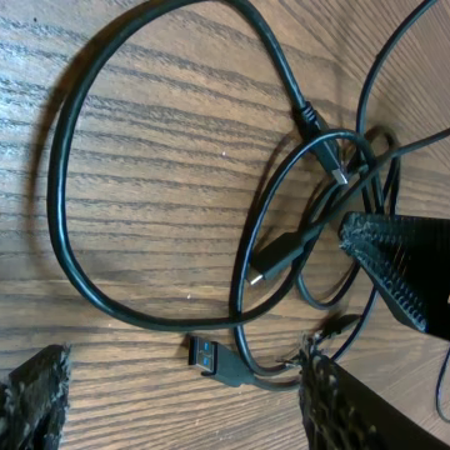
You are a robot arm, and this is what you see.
Question: I'd like the distance from the camera to the small plug near (220, 364). A rough figure will do. Write numbers in words.
Answer: eighteen centimetres

Question: Hey, is the hand aimed at the small plug near (220, 364) to within about 3.1 centimetres? Return a boolean.
Answer: false

